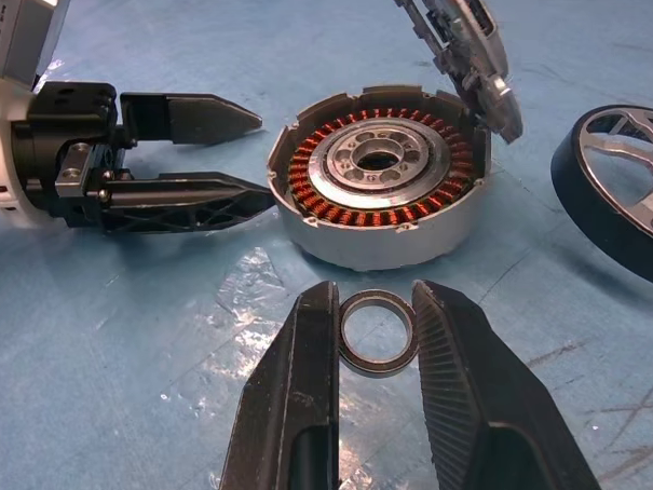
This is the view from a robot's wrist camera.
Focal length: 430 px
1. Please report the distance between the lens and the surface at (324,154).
around 18cm
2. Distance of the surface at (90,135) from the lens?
around 18cm
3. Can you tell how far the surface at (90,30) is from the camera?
around 41cm
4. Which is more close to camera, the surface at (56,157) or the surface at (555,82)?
the surface at (56,157)
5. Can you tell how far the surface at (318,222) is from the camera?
around 16cm
